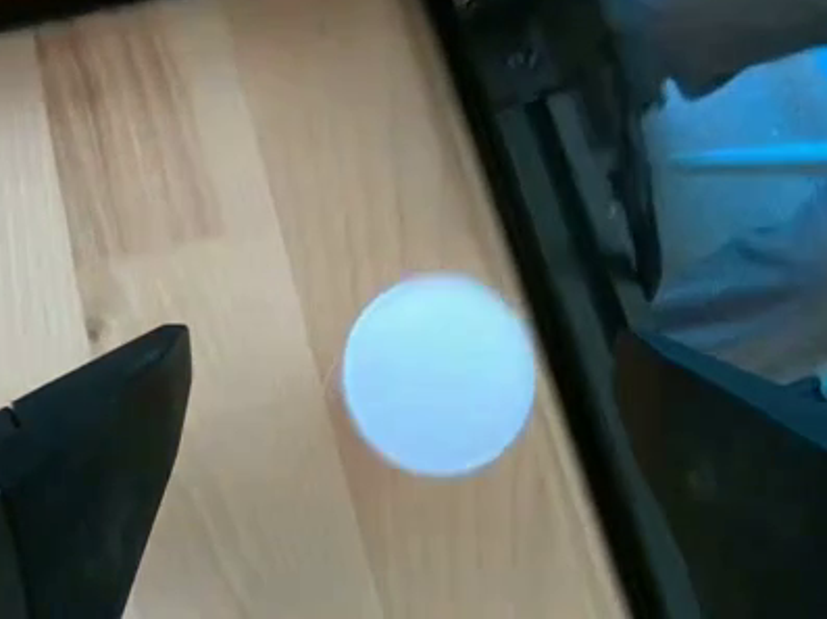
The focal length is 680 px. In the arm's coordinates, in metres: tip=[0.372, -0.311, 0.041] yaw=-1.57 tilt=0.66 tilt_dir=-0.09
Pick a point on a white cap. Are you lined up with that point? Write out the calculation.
White cap: at (438, 376)
Going straight down, the gripper lands at: (401, 368)
Offset right in the picture: about 0.001 m
Offset up in the picture: about -0.005 m
Picture right, in the arm's axes = (cos(yaw), sin(yaw)) = (cos(-1.57), sin(-1.57)) = (0.001, -1.000)
Picture up, in the arm's axes = (-sin(yaw), cos(yaw)) = (1.000, 0.001)
Move = offset right * picture right + offset up * picture up = 0.001 * (0.001, -1.000) + (-0.005) * (1.000, 0.001) = (-0.005, -0.001) m
New position = tip + move = (0.372, -0.311) + (-0.005, -0.001) = (0.367, -0.312) m
Length of the move = sqrt((-0.005)^2 + (-0.001)^2) = 0.005 m
Lined up (within 0.02 m)? 0.005 < 0.02, so yes
